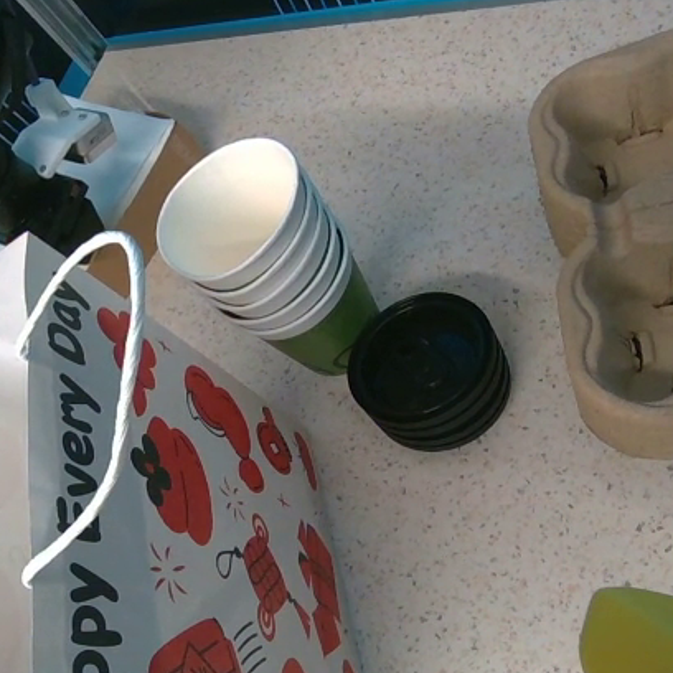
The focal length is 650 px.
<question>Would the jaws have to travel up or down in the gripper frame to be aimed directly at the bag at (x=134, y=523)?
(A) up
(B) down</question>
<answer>(B) down</answer>
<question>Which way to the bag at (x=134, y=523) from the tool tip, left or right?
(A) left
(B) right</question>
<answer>(A) left</answer>
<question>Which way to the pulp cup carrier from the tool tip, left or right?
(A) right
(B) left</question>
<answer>(A) right</answer>
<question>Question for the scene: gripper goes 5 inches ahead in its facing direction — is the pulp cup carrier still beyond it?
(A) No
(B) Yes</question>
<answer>(B) Yes</answer>
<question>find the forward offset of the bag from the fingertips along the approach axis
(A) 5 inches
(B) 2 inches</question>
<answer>(A) 5 inches</answer>
